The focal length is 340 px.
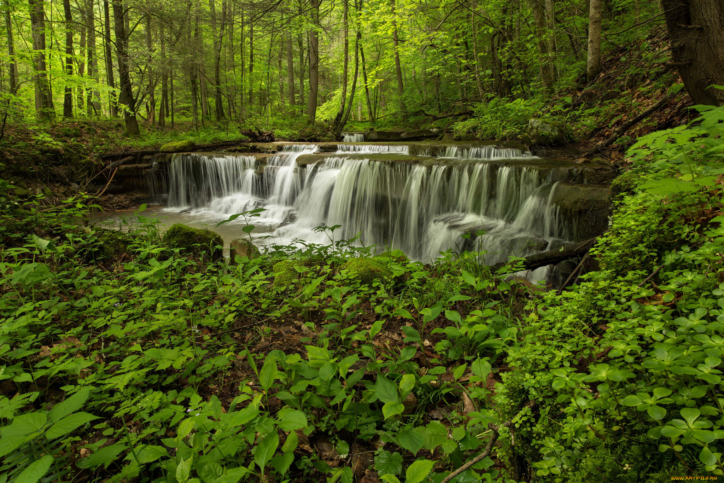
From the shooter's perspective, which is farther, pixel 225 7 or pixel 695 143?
pixel 225 7

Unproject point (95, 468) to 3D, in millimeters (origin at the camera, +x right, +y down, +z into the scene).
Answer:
(-1349, 1150, 1738)

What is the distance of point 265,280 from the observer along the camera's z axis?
3869 mm

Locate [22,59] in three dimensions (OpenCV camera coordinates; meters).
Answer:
(-10.02, -5.36, 10.12)

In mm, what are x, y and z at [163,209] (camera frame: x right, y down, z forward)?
(-7123, -1137, 12320)

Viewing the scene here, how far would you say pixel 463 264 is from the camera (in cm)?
367

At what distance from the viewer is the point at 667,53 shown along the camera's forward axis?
7109 millimetres

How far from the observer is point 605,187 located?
17.2 ft

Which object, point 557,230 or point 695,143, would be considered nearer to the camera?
point 695,143

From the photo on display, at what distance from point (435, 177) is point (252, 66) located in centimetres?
1936

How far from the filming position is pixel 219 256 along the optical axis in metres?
5.20

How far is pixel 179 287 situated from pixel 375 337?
2347 millimetres

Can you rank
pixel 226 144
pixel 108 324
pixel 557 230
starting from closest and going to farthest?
pixel 108 324
pixel 557 230
pixel 226 144

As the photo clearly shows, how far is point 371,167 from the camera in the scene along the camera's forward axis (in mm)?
8469

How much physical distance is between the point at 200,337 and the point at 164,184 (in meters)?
12.2

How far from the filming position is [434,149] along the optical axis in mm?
9961

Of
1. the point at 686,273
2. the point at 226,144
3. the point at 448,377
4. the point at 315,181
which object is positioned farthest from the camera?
the point at 226,144

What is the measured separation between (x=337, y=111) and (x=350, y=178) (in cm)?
1254

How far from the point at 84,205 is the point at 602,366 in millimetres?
6396

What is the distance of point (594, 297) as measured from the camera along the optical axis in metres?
1.82

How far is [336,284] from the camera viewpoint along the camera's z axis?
3281 mm

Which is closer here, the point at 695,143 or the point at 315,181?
the point at 695,143

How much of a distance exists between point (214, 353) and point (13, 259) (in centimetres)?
340
